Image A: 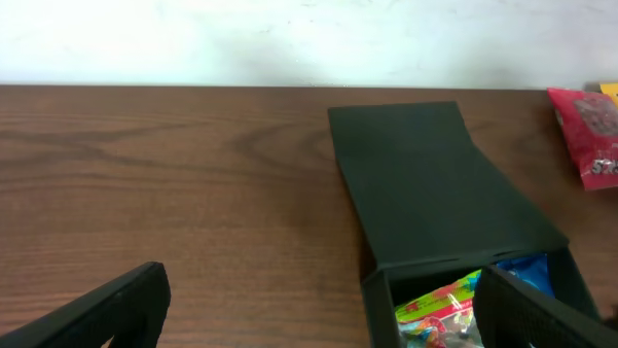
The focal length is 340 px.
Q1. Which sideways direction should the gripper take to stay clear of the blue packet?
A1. Left

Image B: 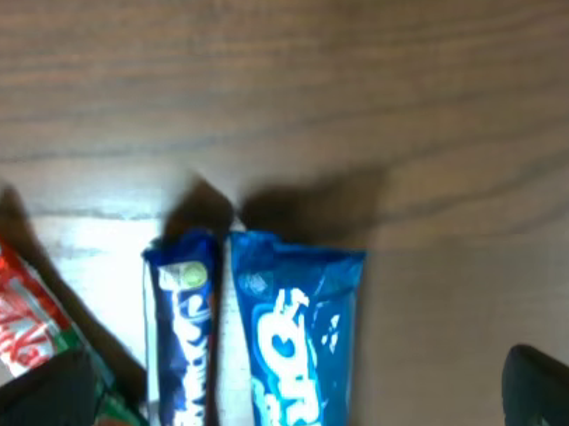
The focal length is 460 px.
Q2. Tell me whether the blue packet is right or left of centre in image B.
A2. Left

